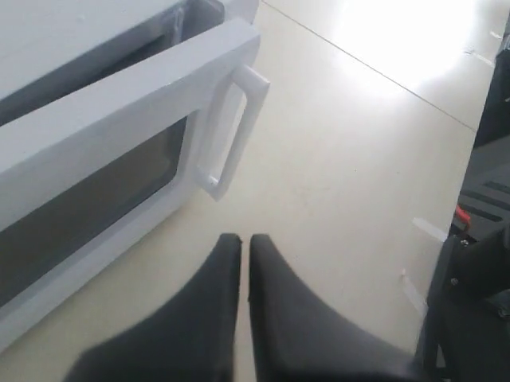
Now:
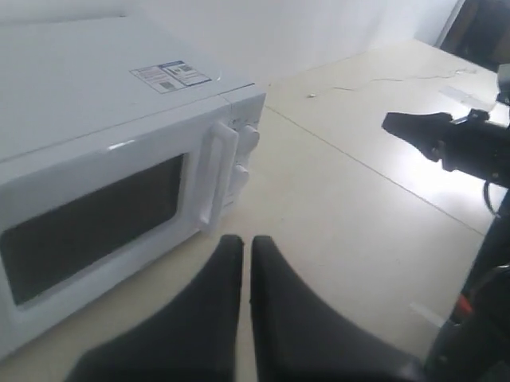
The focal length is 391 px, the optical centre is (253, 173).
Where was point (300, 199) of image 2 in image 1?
[292, 112]
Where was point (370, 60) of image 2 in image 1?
out of view
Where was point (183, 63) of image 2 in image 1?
out of view
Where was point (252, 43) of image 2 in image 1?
out of view
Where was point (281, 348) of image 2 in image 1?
on the gripper
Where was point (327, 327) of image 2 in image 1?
on the gripper
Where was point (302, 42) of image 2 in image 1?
out of view
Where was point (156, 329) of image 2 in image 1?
on the gripper
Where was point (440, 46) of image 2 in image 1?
out of view
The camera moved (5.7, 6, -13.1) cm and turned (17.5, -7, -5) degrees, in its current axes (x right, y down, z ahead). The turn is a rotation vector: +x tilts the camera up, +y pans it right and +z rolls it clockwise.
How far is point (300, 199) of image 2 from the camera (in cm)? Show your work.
Same point in image 1: (292, 112)
Lens distortion: small
Corrected for the turn = (292, 112) rotated by (-17.5, 7, 5) degrees = (341, 238)
Shift in x = 341 - 300 = 41 px
Pixels from centre = 341 - 253 = 88 px
Depth = (focal length * move right - pixels from centre * move ahead) / shift = (391 * 5.7 - 88 * (-13.1)) / 41 = (2228.7 - (-1152.8)) / 41 = 3381.5 / 41 = 82.5 cm
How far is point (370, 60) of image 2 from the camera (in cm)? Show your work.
Same point in image 1: out of view, so can't triangulate
Depth ~ 162.7 cm
